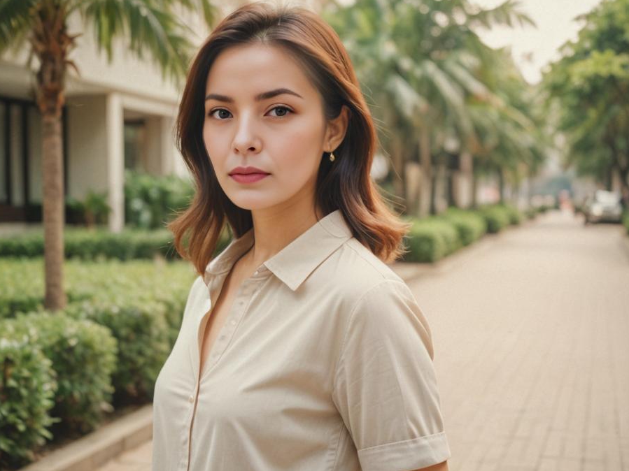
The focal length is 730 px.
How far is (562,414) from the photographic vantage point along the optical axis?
627 centimetres

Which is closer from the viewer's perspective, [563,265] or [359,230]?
[359,230]

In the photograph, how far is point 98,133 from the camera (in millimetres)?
17884

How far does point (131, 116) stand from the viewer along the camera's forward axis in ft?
68.8

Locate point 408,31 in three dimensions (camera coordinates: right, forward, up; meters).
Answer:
(2.85, 21.94, 6.17)

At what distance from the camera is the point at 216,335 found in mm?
1752

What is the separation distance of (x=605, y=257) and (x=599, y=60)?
20.8ft

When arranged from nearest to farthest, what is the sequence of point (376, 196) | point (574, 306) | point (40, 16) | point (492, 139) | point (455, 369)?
point (376, 196), point (40, 16), point (455, 369), point (574, 306), point (492, 139)

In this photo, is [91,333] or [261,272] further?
[91,333]

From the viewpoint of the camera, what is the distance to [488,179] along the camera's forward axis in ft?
167

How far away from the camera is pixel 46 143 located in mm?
6373

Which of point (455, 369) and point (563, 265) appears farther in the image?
point (563, 265)

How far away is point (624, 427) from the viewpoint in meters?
5.94

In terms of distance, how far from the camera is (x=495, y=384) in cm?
731

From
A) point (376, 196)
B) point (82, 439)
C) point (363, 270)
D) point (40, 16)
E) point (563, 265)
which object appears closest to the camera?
point (363, 270)

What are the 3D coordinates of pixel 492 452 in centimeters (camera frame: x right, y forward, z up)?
(131, 537, -161)

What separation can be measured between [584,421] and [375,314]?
533 cm

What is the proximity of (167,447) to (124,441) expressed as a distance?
3.63 m

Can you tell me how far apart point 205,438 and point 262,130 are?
678mm

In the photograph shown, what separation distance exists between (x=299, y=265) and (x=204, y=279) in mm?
469

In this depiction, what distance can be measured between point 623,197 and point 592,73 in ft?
85.3

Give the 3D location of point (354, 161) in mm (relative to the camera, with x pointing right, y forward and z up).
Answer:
(99, 1799, 183)

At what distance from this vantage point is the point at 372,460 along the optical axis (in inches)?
55.1
